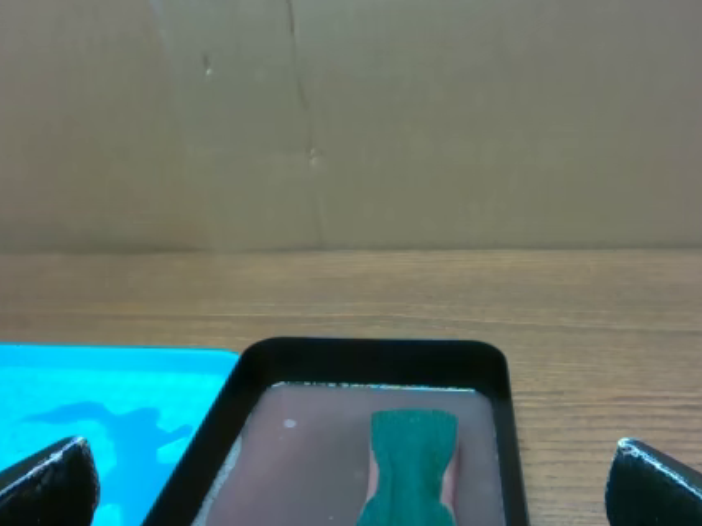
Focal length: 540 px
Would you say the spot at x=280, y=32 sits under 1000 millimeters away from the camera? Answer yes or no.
Yes
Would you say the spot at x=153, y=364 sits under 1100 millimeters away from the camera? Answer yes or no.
Yes
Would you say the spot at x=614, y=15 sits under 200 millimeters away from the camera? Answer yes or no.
No
